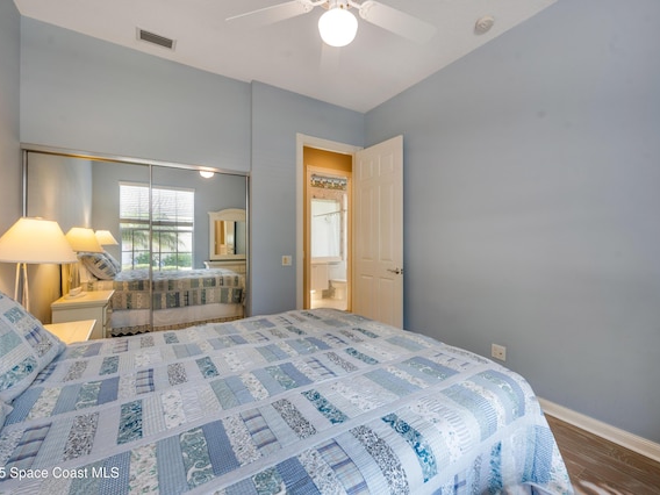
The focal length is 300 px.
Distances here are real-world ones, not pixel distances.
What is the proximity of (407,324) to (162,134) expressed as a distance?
2.97 m

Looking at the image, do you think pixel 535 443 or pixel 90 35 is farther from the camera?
pixel 90 35

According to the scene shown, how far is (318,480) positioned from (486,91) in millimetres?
2799

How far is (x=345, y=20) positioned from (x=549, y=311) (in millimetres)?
2189

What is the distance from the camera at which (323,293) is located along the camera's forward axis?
6.35 metres

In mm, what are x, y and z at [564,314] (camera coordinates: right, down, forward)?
(1555, 443, 1942)

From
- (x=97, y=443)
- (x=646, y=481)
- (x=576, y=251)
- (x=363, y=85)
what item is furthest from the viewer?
(x=363, y=85)

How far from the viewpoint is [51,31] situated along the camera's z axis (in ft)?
7.52

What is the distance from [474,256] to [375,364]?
1.64 m

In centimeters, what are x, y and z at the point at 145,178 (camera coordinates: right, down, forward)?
(-161, -61, 265)

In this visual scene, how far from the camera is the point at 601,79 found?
5.82 ft

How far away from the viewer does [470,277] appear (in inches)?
98.8

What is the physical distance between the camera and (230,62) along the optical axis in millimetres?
2713

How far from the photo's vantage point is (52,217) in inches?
89.9

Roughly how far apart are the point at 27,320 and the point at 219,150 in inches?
82.3

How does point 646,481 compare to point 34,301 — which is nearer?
point 646,481

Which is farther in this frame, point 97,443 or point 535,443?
point 535,443

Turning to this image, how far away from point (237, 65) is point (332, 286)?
4.33m

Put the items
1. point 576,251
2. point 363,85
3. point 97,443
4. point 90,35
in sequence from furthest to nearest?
point 363,85 → point 90,35 → point 576,251 → point 97,443

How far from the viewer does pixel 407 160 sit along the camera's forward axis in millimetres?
3108

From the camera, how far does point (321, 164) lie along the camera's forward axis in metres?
4.34

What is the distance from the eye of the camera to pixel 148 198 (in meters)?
2.66

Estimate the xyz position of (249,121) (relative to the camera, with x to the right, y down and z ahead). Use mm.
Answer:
(-822, -1293, 3075)
